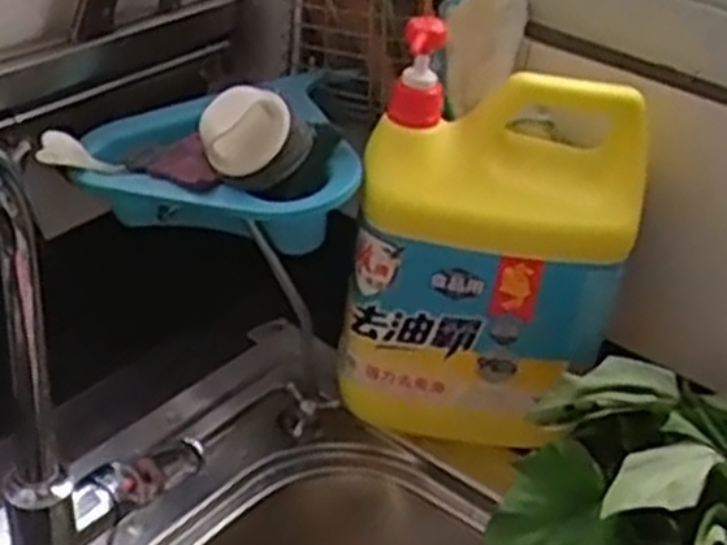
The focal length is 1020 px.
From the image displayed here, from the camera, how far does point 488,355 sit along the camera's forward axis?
77.0 centimetres

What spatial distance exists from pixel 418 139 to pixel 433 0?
0.13m

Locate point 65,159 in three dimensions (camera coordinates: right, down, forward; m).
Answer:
(-0.219, -0.083, 0.749)

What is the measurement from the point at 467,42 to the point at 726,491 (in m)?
0.38

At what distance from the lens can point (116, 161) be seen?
778 millimetres

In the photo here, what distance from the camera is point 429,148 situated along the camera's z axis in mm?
726

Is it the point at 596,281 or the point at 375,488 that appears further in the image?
the point at 375,488

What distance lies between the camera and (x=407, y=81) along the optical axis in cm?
72.0

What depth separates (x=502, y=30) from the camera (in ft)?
2.56

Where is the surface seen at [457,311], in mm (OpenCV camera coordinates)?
(68, 28, 748)

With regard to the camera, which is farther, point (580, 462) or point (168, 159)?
point (168, 159)

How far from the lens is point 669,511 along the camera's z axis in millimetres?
590

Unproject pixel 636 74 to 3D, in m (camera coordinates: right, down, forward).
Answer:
(0.205, -0.149, 0.772)

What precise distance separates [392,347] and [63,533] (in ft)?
0.90

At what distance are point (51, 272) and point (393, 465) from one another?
336 millimetres

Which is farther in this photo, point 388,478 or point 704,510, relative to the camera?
point 388,478

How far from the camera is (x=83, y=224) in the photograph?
0.86 m

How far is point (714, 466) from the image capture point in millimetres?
602

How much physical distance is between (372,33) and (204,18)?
7.53 inches

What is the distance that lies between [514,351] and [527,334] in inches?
0.71

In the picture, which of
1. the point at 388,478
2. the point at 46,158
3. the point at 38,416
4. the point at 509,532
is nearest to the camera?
the point at 38,416

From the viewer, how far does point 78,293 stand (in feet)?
2.92

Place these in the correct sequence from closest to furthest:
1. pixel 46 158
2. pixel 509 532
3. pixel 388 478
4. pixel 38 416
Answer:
pixel 38 416, pixel 509 532, pixel 46 158, pixel 388 478
